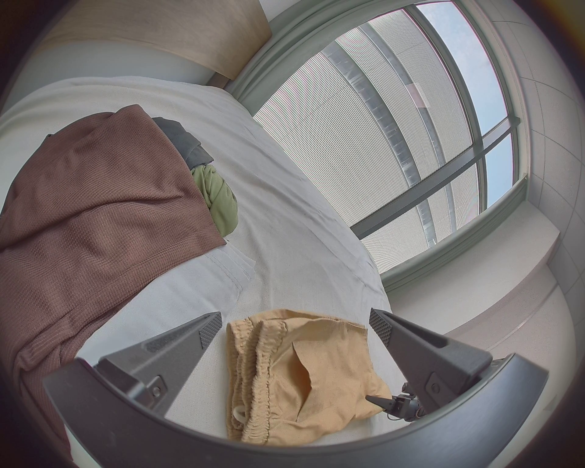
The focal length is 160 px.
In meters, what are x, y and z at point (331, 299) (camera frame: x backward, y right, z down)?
(-0.422, 0.111, 0.184)

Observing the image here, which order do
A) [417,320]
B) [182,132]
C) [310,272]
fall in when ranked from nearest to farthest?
[182,132], [310,272], [417,320]

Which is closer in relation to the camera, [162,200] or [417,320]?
[162,200]

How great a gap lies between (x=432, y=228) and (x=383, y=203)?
0.69 meters

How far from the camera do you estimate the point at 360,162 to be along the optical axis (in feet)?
3.72

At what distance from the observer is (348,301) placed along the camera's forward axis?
0.50m

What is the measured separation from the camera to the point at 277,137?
1029 millimetres

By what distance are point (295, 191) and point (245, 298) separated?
515 mm

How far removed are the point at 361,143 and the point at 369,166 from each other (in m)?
0.21

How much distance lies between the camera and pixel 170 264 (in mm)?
136

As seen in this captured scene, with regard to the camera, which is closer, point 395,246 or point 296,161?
point 296,161

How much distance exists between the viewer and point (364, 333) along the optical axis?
0.41 meters

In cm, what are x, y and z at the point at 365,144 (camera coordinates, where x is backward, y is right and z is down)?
(-103.9, 55.2, -68.7)

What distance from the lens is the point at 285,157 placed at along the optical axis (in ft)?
2.87

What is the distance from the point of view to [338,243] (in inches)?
30.30

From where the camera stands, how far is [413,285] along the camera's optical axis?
1.68 metres

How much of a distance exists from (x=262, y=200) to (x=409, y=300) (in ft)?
7.11

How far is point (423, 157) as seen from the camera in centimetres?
104.3

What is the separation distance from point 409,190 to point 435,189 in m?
0.25

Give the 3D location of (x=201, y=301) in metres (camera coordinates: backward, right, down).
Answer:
(-0.152, -0.100, 0.073)

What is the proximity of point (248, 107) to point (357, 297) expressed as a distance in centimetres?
122.9

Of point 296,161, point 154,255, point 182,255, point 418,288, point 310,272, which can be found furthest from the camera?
point 418,288

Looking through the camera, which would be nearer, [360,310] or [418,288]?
[360,310]
